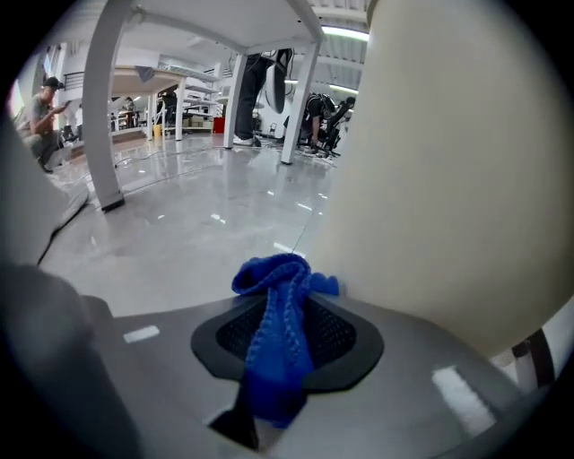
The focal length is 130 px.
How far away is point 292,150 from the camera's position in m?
0.66

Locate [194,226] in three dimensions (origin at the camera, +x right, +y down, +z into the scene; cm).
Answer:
(-15.0, 0.1, 18.5)

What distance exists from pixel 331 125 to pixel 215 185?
7.296 ft

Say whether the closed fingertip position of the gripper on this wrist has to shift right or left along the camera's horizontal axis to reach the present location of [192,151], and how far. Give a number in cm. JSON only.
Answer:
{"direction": "left", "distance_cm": 58.4}

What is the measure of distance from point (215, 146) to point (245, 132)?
0.38 meters

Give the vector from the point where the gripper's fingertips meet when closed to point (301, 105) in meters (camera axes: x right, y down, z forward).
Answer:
(0.060, -0.627, 0.412)

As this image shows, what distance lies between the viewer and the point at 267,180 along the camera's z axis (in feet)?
1.38

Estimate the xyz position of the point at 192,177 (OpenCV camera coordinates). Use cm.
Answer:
(-28.6, -14.2, 33.2)

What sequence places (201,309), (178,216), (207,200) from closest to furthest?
(201,309), (178,216), (207,200)

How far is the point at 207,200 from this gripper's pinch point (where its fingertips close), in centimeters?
24.3

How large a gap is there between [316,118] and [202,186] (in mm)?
2181

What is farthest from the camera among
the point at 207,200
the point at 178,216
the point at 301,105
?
the point at 301,105

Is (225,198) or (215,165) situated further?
(215,165)

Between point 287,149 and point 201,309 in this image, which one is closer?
point 201,309

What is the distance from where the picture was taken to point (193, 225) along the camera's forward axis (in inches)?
7.33

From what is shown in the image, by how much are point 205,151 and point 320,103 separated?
1.91m

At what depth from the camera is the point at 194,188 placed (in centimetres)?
27.9

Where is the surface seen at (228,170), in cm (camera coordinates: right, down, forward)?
(-22.0, -19.5, 43.4)

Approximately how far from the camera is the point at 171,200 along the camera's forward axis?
22.0 centimetres

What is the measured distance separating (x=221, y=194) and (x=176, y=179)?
170 millimetres

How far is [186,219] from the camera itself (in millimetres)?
191

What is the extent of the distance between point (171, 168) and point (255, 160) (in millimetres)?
399

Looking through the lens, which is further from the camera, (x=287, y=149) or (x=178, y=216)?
(x=287, y=149)

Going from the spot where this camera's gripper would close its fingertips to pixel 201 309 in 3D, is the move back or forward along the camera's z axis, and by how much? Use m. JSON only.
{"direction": "back", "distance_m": 0.043}

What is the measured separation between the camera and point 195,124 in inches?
110.97

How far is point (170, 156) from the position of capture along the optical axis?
1.626 ft

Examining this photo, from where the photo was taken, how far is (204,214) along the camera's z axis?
213mm
